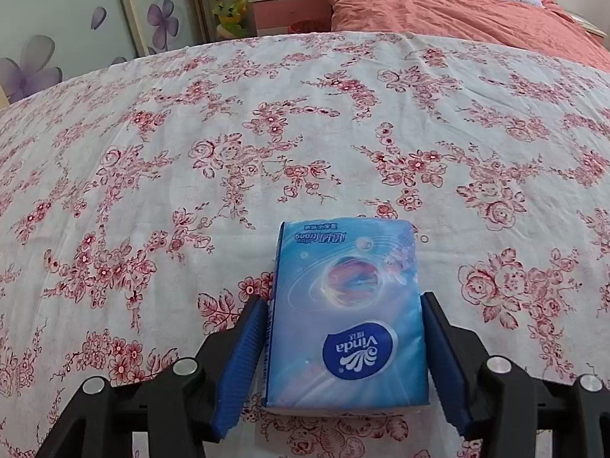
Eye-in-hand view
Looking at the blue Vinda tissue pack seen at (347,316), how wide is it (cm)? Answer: 5.0 cm
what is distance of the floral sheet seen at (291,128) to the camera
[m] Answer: 0.198 m
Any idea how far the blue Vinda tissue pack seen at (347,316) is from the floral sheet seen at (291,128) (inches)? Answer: 5.3 in
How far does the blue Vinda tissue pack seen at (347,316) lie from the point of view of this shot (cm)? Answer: 10.2 cm
